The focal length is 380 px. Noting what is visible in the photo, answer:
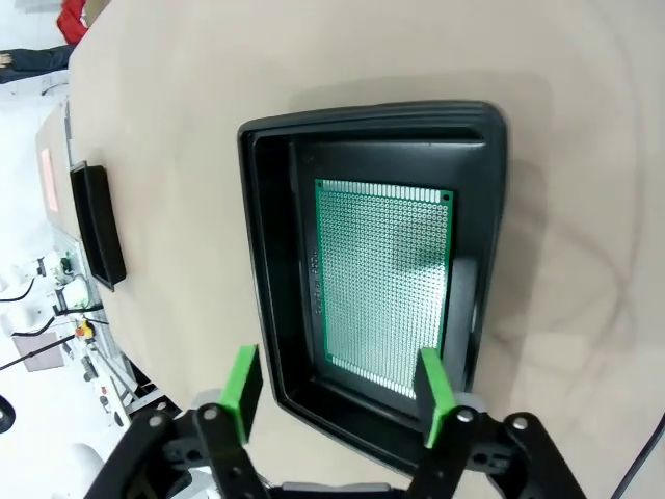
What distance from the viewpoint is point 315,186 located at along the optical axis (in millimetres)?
207

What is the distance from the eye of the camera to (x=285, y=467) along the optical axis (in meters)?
0.345

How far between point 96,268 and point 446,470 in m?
0.629

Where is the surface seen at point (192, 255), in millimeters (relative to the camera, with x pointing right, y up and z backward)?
(-130, 4, -327)

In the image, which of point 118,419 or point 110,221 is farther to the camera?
point 118,419

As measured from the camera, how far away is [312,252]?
223 mm

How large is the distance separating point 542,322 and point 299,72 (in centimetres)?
18.0

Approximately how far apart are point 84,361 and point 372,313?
2352 millimetres

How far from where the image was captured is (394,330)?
200 mm

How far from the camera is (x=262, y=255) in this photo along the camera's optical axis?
213mm

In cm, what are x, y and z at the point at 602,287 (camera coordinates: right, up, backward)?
(11.2, -1.2, -12.5)

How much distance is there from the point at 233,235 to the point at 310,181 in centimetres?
9.5

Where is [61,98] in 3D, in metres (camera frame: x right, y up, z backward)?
(-2.275, 1.354, -2.303)

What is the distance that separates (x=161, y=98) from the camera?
11.51 inches

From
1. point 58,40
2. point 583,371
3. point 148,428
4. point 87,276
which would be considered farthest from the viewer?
point 58,40

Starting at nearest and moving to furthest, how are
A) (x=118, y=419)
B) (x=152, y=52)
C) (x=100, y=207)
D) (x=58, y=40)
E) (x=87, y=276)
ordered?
(x=152, y=52) → (x=100, y=207) → (x=87, y=276) → (x=118, y=419) → (x=58, y=40)

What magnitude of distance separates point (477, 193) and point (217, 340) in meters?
0.282

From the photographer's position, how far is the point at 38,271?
190.7 cm

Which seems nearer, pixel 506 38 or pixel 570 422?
pixel 506 38

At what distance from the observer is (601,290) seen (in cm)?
12.6

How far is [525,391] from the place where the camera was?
0.526 ft

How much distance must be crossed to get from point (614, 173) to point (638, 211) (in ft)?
0.059

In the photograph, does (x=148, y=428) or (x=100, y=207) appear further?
(x=100, y=207)
